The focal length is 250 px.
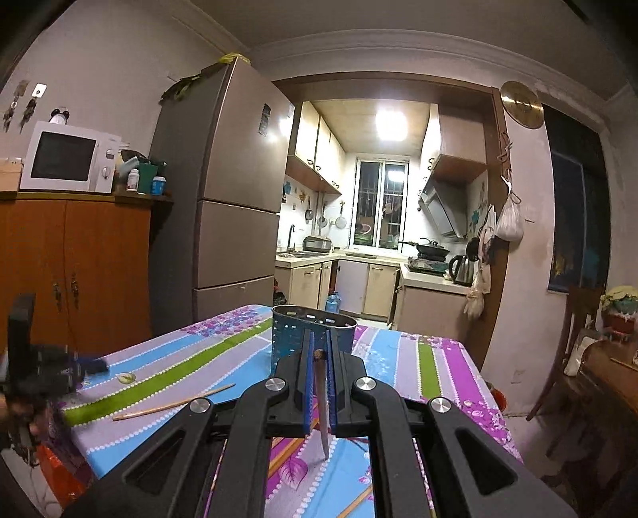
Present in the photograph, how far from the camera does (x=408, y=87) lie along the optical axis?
3.918 ft

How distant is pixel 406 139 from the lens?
2574 mm

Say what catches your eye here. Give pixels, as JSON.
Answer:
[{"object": "blue holder", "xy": [295, 339]}]

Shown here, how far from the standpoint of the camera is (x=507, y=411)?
43.00 inches

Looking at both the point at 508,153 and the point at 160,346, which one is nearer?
the point at 160,346

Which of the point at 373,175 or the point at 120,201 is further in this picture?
the point at 373,175

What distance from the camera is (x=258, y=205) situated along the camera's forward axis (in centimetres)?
113.8

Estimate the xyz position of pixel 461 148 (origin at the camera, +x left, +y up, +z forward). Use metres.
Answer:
(-0.985, 0.846, 1.312)

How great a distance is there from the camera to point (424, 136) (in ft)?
7.786

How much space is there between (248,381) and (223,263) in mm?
678

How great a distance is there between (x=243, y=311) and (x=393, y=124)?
2.505 meters

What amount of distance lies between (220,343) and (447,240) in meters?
2.448

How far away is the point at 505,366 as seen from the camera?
3.594 feet

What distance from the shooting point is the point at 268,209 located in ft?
4.026

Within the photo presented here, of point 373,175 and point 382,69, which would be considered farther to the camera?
point 373,175

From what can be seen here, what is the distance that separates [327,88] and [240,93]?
33.44 inches

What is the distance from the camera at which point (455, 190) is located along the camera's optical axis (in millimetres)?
1895

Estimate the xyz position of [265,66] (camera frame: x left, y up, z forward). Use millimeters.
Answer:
(404, 1597, 1385)
